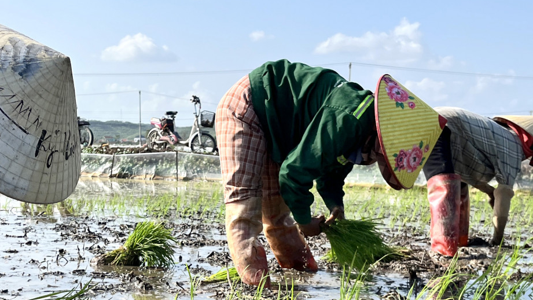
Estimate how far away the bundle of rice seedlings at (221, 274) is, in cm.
453.9
